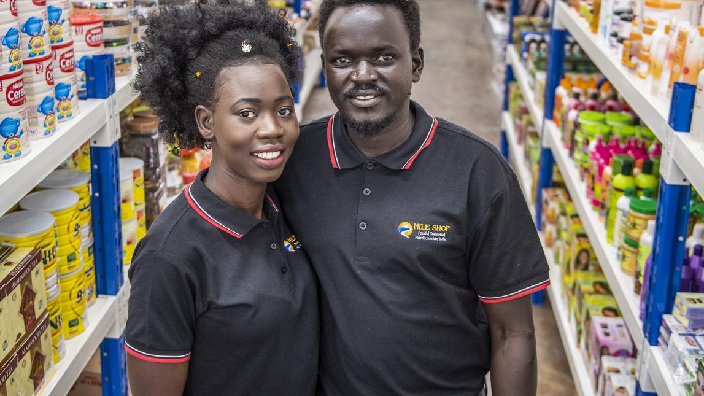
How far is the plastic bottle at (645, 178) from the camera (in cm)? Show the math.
Edge pixels: (651, 160), (651, 195)
Actual size ≈ 11.6 cm
Size in the image = 195 − 160 = 35 px
Focal length ≈ 830 px
Depth = focal length × actual size / size in the image = 830 × 11.6 / 35 = 275.1 cm
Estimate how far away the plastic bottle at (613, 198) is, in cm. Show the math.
Edge pixels: (633, 159), (605, 227)
Actual size ≈ 25.0 cm
Size in the image = √((633 − 605)² + (227 − 159)²) = 74 px
Depth = focal length × actual size / size in the image = 830 × 25.0 / 74 = 280.4 cm
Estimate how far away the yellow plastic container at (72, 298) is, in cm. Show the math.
Edge pixels: (72, 273), (75, 336)
Actual size ≈ 17.7 cm
Size in the image = √((75 − 72)² + (336 − 273)²) = 63 px
Depth = focal length × actual size / size in the image = 830 × 17.7 / 63 = 233.2 cm
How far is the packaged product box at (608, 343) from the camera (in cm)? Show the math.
Edge pixels: (597, 316), (597, 378)
Actual size ≈ 21.8 cm
Size in the image = 378 − 316 = 62 px
Depth = focal length × actual size / size in the image = 830 × 21.8 / 62 = 291.8 cm
